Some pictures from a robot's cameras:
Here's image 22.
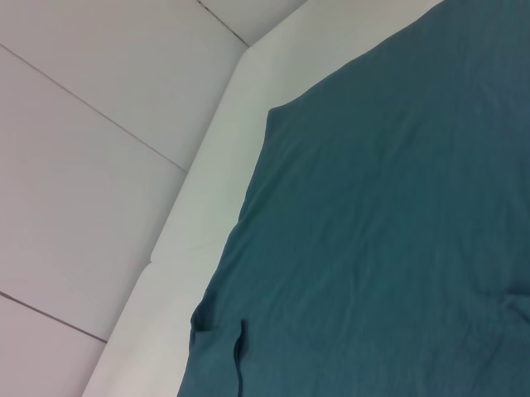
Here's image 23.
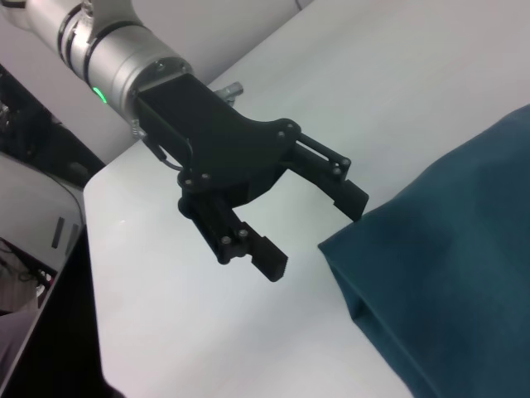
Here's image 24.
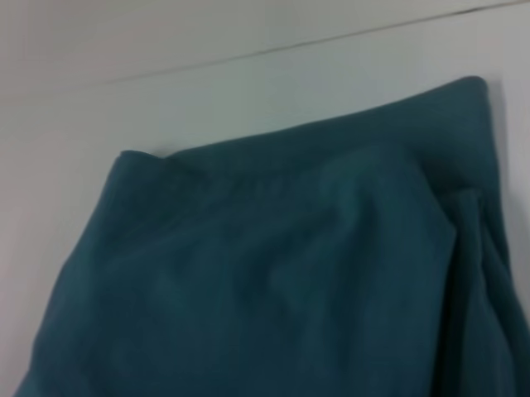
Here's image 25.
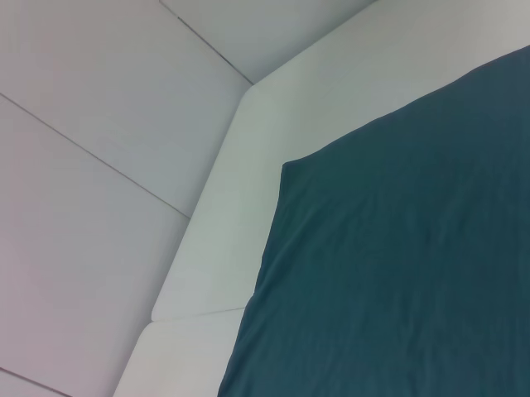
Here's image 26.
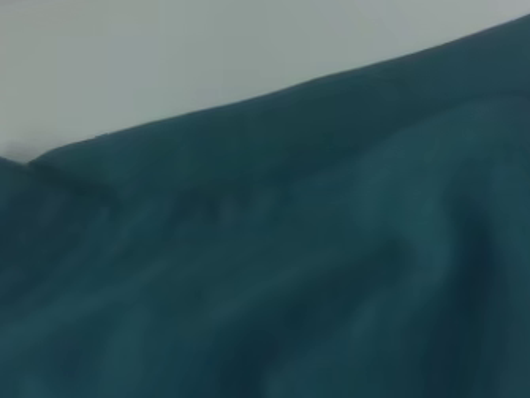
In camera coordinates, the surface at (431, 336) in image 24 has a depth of 20.6 centimetres.
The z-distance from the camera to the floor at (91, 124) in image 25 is 91.9 centimetres.
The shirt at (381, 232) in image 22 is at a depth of 48.4 centimetres.
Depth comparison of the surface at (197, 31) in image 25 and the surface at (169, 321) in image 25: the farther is the surface at (197, 31) in image 25.
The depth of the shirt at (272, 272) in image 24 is 24.8 centimetres.
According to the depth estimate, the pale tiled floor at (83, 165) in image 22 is 95.3 centimetres from the camera.
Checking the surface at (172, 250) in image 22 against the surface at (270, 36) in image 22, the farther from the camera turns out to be the surface at (270, 36) in image 22.
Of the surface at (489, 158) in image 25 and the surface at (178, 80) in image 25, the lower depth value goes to the surface at (489, 158) in image 25.
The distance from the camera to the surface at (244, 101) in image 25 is 113.7 centimetres.
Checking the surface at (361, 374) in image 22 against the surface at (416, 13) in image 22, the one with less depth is the surface at (361, 374) in image 22.
